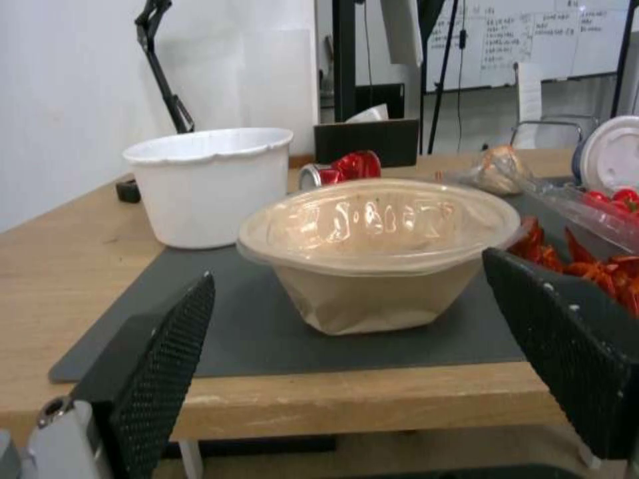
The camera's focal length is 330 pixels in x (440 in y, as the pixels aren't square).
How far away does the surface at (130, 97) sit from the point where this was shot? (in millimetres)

Around 773 mm.

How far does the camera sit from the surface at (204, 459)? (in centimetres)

Depth: 110.3 cm.

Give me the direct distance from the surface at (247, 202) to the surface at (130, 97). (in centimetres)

My estimate is 56.7 cm.

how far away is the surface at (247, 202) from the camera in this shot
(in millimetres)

Looks like 401 mm.

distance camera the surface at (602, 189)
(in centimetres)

Estimated at 44.3 cm.

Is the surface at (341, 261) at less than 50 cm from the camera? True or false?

True.

